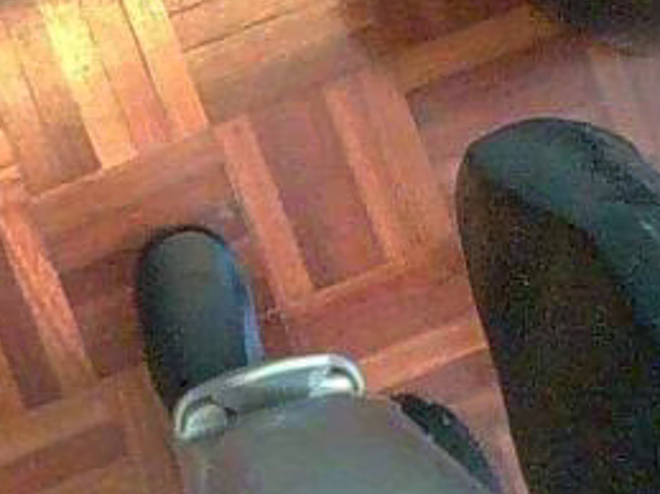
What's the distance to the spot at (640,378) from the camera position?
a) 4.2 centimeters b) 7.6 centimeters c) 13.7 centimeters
b
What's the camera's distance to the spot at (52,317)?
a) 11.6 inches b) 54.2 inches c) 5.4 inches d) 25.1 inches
d
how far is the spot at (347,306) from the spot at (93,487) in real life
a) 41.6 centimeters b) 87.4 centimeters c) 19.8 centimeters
c
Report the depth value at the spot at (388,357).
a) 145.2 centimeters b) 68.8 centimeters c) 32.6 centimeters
b
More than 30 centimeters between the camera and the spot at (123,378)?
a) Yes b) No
a
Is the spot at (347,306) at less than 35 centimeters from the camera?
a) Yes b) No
b
